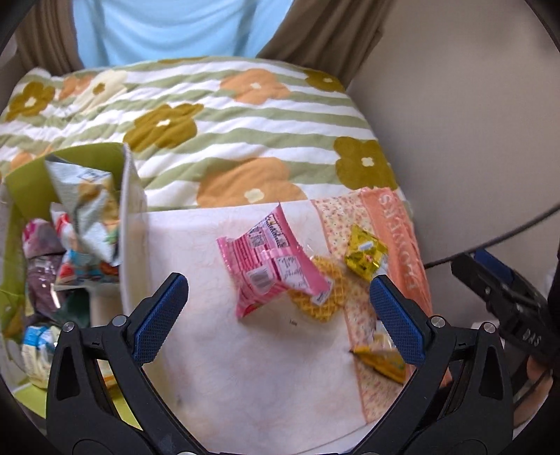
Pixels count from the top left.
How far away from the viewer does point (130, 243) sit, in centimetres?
Close to 17.9 centimetres.

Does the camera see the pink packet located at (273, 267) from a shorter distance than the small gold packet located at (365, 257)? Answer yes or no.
Yes.

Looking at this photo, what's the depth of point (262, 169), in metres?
The camera is 0.620 metres from point (262, 169).

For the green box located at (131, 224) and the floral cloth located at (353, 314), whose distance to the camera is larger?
I think the floral cloth.

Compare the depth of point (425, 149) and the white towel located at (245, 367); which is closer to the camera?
The white towel located at (245, 367) is nearer.

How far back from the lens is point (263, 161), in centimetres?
About 63.4 centimetres.

